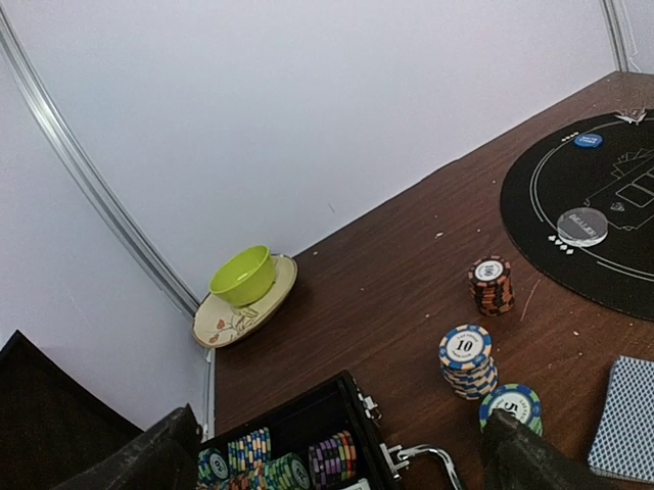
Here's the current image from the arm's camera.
Question: How far does the camera sit from pixel <299, 108>, in m?
Answer: approximately 0.518 m

Question: Checking: how far is pixel <551, 240> from my camera right now, in m?
Answer: approximately 0.330 m

Question: how far apart pixel <323, 218> and pixel <421, 326>
Report lengths in m.
Answer: approximately 0.317 m

Question: What is the depth value of pixel <314, 117>, in m?
Answer: approximately 0.530 m

Question: camera to pixel <323, 218> distance pls
Report lengths in m.
Answer: approximately 0.603 m

Question: depth check: pixel <439, 99> beyond pixel <421, 326>? Write 1 for yes and 0 for no.
Answer: 1

